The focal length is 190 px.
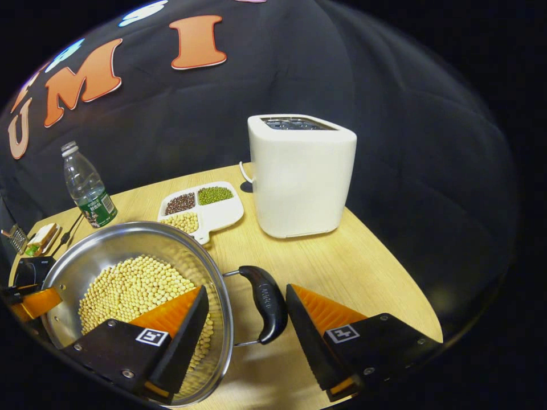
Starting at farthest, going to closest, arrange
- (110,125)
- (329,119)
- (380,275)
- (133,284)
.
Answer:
(329,119) → (110,125) → (380,275) → (133,284)

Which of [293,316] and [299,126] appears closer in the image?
[293,316]

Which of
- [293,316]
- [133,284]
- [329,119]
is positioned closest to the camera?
[293,316]

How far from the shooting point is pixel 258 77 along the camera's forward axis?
1.415 ft

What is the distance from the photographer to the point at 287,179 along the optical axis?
0.634 feet

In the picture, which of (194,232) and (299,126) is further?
(194,232)

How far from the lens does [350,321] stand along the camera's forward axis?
79mm

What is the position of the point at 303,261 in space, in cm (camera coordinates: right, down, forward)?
(4.1, 8.2, 22.4)

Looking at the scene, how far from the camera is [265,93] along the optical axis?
0.471 metres

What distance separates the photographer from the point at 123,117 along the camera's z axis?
0.341 m

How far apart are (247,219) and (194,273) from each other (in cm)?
14.7

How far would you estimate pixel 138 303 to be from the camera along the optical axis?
0.136 metres

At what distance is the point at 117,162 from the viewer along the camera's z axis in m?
0.405

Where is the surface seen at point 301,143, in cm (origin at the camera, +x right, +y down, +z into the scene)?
(2.9, -6.8, 17.0)

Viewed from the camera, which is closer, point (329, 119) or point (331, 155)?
point (331, 155)

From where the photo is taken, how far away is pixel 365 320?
70 millimetres

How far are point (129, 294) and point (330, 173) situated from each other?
290 mm

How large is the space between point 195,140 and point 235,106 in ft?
0.564

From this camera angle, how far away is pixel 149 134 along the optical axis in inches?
16.35

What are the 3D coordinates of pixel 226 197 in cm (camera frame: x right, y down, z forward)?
(-8.7, -1.7, 33.3)

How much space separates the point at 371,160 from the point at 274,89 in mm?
421

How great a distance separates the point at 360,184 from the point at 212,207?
1.885 feet
